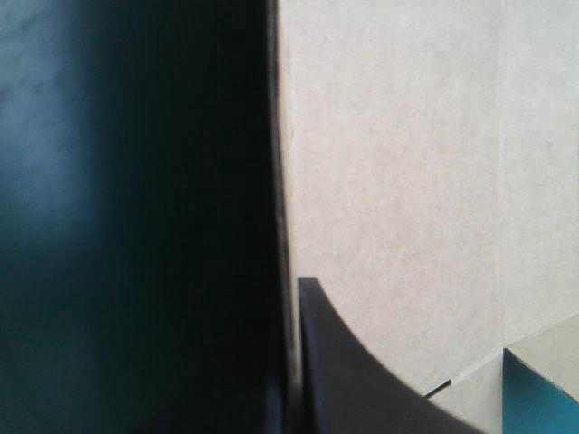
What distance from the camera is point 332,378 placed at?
0.237 feet

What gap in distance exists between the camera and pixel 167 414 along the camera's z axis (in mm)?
64

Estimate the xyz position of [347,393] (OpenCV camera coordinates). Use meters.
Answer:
(0.009, 0.030, 0.068)

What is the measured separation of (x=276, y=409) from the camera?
0.066 metres

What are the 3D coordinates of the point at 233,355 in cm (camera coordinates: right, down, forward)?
(-0.9, 2.9, 8.1)

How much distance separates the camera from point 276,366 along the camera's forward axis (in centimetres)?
7.9

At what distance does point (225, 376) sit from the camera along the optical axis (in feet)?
0.244

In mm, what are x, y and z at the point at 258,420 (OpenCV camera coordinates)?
(-4, 31, 61)

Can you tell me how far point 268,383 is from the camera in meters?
0.072

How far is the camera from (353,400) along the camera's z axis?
0.066 metres

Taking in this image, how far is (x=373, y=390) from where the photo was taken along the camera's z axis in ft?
0.224

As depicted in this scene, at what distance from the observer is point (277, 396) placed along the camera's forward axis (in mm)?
70
